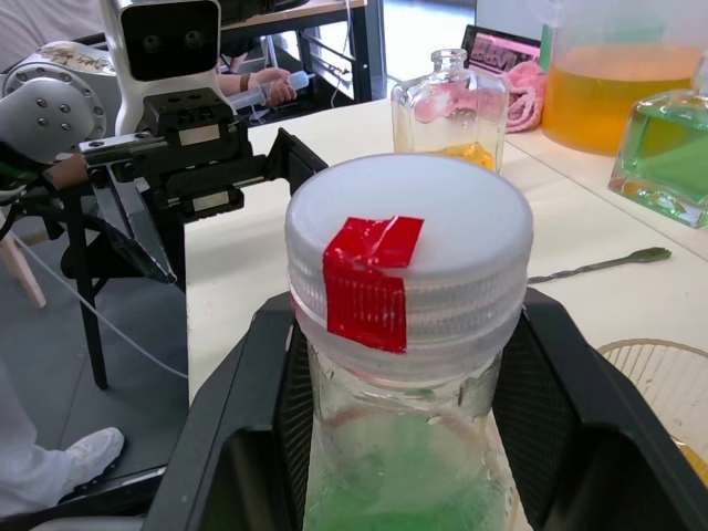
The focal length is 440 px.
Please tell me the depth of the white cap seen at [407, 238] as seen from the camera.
5.9 centimeters.
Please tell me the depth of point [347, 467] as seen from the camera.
8.1 centimeters.
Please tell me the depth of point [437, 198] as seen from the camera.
6.8 centimeters.
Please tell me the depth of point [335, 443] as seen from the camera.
8.1 centimeters.
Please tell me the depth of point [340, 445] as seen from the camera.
8.0 centimeters.
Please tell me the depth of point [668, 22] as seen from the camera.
40.0 centimeters.
